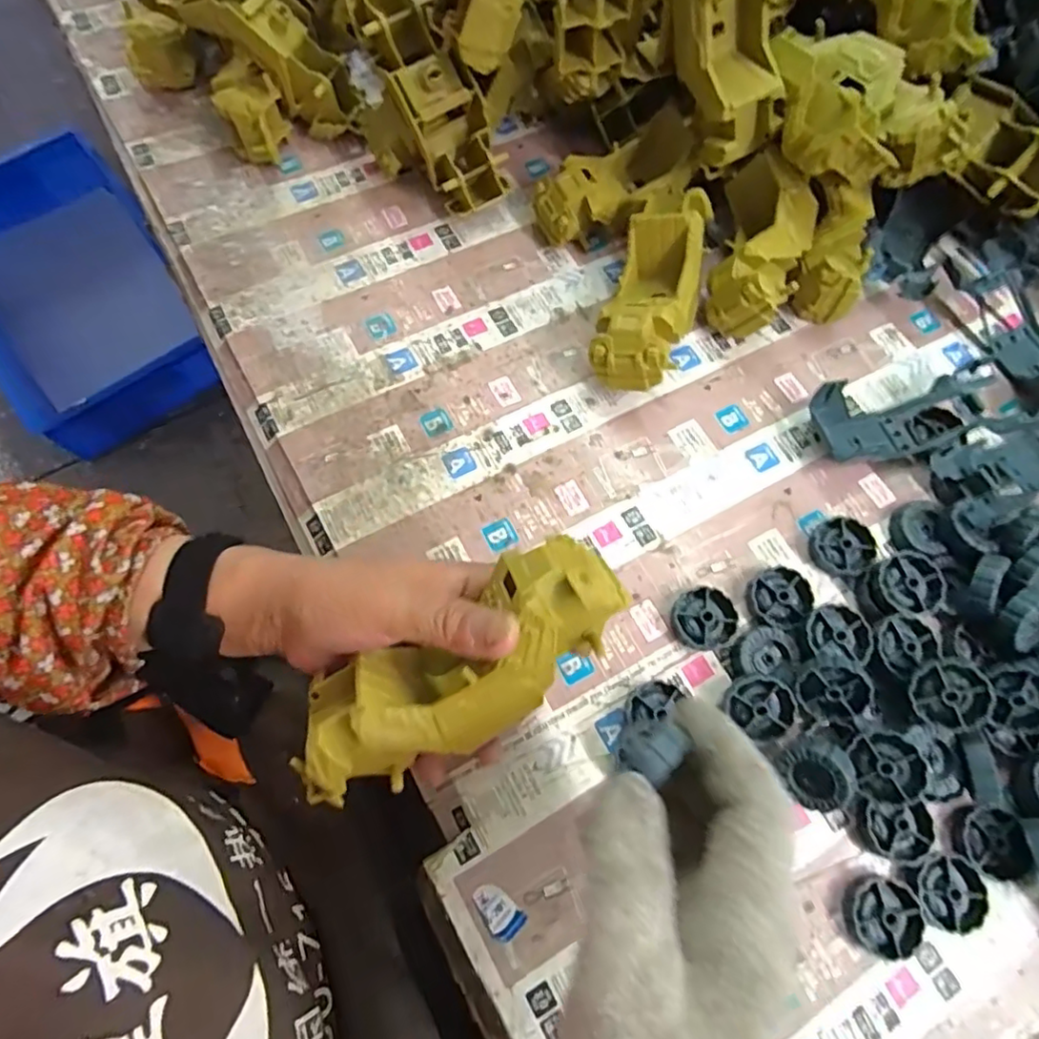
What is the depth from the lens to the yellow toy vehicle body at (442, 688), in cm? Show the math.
Edge pixels: (301, 779), (612, 571)
True span across the view ~ 17.5 cm
Span in the image = sqrt((612 - 301)**2 + (779 - 571)**2) = 374 px
Focal length ~ 610 px
Distance from the camera = focal length * true span / span in the image = 610 * 17.5 / 374 = 28.5 cm
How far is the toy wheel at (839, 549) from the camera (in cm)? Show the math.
Edge pixels: (807, 549), (879, 549)
True span across the view ~ 4.7 cm
Span in the image = 879 - 807 = 72 px
Distance from the camera = focal length * true span / span in the image = 610 * 4.7 / 72 = 39.8 cm
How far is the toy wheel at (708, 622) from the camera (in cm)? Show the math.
Edge pixels: (668, 618), (739, 618)
True span across the view ~ 4.3 cm
Span in the image = 739 - 668 = 71 px
Distance from the camera = focal length * true span / span in the image = 610 * 4.3 / 71 = 36.9 cm
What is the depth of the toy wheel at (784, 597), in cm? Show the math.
Edge pixels: (745, 597), (814, 598)
True span across the view ~ 4.4 cm
Span in the image = sqrt((814 - 745)**2 + (598 - 597)**2) = 69 px
Distance from the camera = focal length * true span / span in the image = 610 * 4.4 / 69 = 38.9 cm
